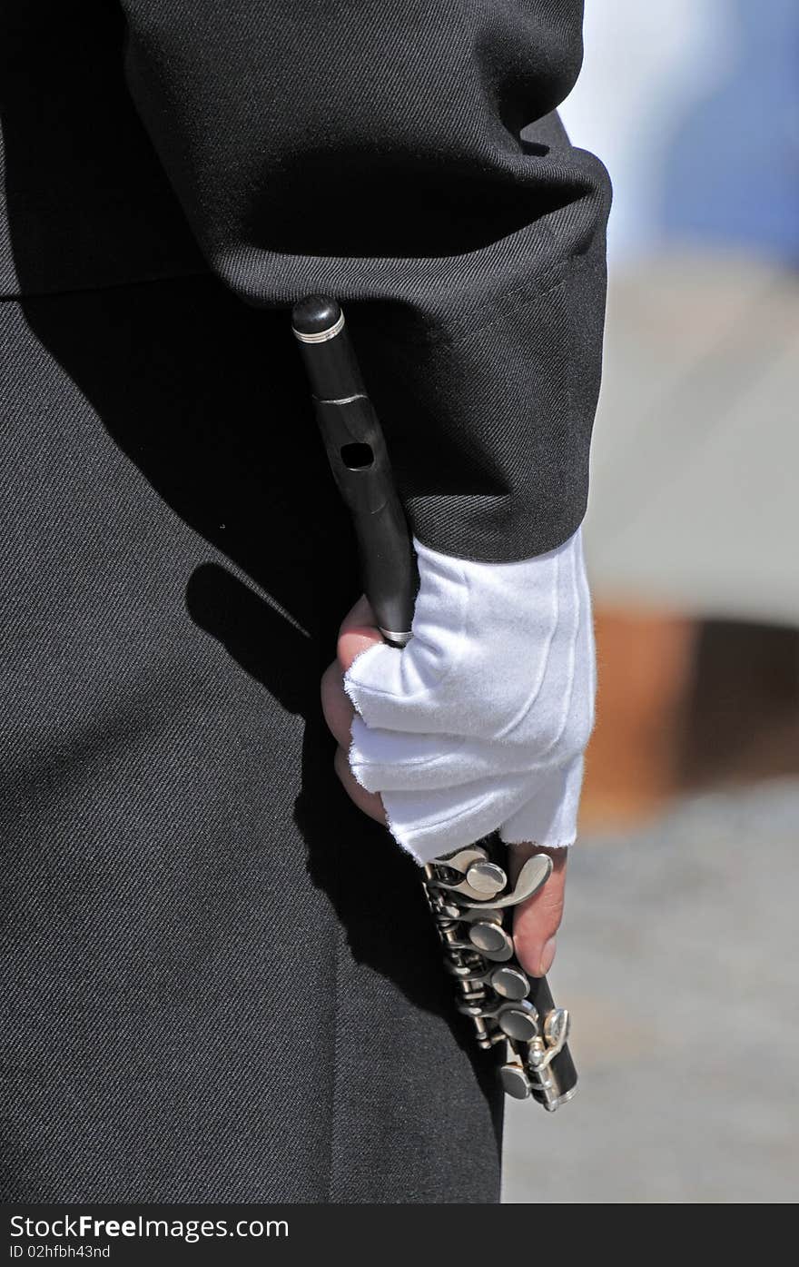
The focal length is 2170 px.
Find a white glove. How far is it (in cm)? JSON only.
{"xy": [481, 703], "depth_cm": 79.6}
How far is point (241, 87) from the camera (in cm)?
74.0
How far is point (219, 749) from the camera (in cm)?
82.8
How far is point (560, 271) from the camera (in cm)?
78.0
